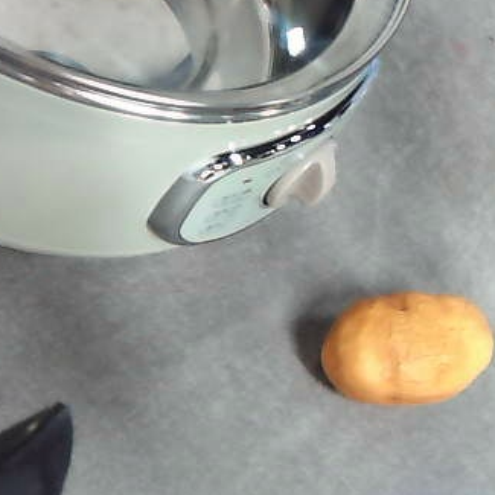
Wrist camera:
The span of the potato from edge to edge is 6.0 cm.
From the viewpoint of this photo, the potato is 34.8 cm away.
